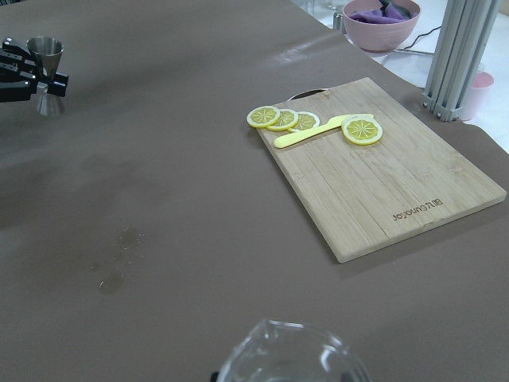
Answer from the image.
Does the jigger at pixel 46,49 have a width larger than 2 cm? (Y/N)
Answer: Y.
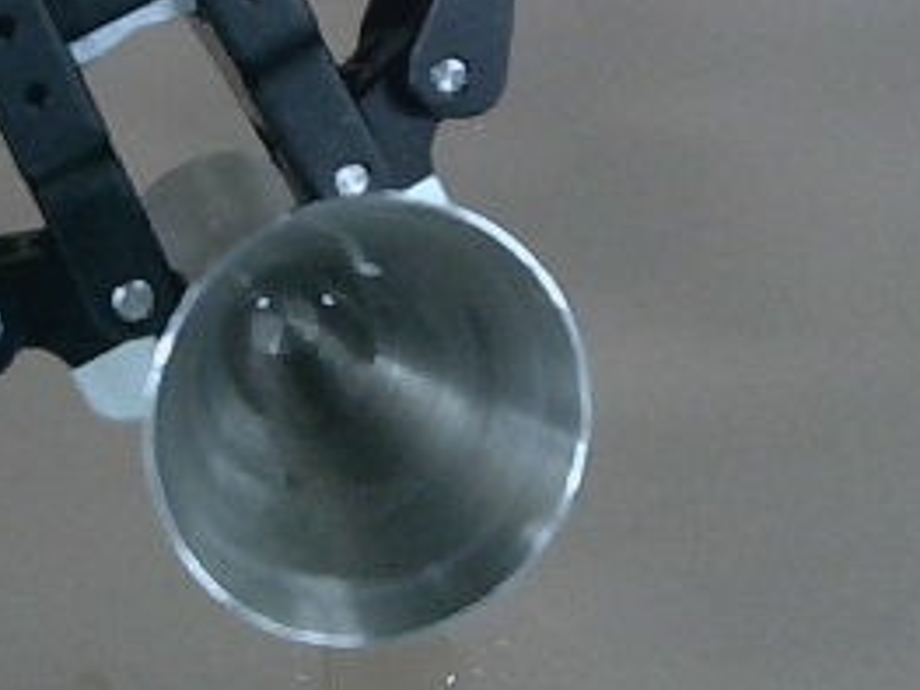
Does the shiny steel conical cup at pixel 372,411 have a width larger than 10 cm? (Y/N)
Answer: N.
